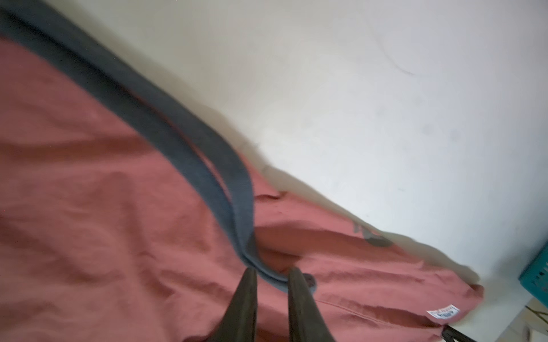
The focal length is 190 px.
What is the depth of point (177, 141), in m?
0.120
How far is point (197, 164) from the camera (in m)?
0.126
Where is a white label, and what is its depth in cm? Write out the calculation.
Pixel: (444, 314)
Edge pixels: (432, 316), (458, 309)
Span in the image = √((458 − 432)² + (316 − 309)²) = 27 px
True span ≈ 4.6 cm
Depth = focal length × true span ÷ span in the image = 190 × 4.6 ÷ 27 = 32.4 cm
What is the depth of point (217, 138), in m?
0.126
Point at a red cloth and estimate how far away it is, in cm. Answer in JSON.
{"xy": [120, 265], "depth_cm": 14.3}
